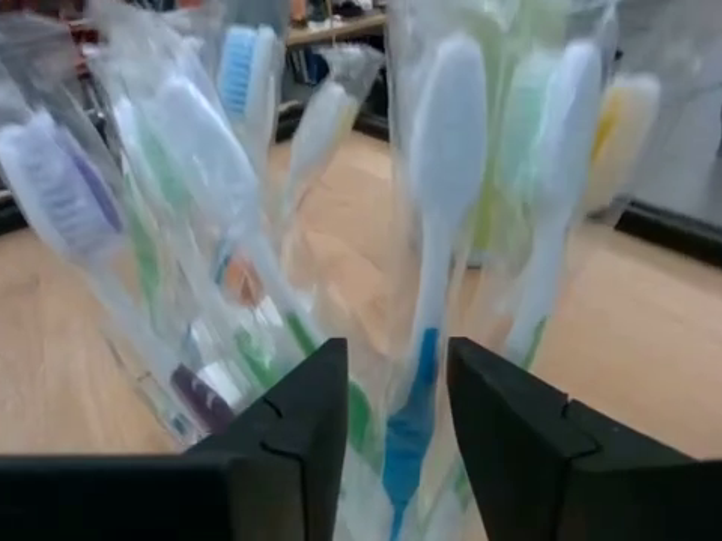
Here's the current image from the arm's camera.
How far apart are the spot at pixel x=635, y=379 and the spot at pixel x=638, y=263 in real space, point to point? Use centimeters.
10.9 cm
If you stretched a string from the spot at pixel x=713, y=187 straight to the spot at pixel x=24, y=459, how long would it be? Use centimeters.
261.3 cm
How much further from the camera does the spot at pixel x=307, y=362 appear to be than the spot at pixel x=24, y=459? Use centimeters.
5.5 cm
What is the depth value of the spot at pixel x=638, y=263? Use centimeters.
32.8 cm
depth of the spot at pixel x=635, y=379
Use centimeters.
24.9 cm
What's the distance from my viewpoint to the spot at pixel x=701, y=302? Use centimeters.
28.8 cm
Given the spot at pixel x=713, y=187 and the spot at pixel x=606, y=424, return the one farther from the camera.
the spot at pixel x=713, y=187
